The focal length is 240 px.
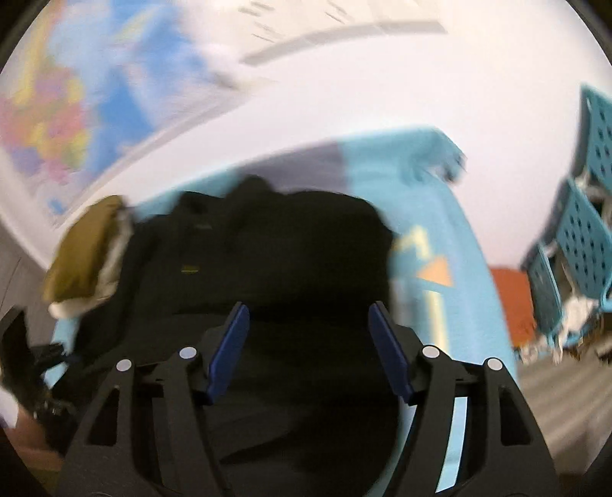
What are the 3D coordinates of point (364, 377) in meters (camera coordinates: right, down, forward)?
(0.041, 0.091, 0.146)

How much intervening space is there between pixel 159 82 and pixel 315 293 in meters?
0.340

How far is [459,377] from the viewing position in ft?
0.209

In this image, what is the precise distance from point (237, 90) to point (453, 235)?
0.982ft

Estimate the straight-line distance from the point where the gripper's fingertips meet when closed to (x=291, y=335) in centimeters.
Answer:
5.6

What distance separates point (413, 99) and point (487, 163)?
172mm

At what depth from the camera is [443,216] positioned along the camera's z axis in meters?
0.211

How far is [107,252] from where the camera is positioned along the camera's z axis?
32.8 cm

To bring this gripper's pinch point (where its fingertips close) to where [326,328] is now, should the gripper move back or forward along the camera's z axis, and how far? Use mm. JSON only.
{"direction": "forward", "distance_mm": 45}

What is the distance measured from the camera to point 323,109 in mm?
257

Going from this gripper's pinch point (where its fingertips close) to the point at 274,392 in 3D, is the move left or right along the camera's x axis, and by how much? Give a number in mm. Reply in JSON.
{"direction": "left", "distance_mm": 25}

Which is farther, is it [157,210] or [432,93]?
[157,210]

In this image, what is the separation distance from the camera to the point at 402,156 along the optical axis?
10.89 inches

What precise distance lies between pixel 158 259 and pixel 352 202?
0.271 meters

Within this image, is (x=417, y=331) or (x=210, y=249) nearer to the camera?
(x=417, y=331)

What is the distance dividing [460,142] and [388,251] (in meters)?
0.224

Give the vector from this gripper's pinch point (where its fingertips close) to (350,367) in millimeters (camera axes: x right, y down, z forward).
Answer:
(30, 48, 22)

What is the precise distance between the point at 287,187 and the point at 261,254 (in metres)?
0.137

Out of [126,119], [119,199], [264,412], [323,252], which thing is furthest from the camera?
[119,199]

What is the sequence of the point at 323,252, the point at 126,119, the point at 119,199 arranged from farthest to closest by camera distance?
1. the point at 119,199
2. the point at 126,119
3. the point at 323,252

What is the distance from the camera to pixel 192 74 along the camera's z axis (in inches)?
8.40

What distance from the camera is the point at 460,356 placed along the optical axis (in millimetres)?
136

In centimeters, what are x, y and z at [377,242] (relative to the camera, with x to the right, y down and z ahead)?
(6.3, -0.7, 20.2)

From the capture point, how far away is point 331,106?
25.3 centimetres

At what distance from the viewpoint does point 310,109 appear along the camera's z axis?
25.8cm

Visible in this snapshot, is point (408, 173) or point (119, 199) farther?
point (119, 199)

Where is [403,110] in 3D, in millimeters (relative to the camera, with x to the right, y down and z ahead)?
(123, -179, 243)
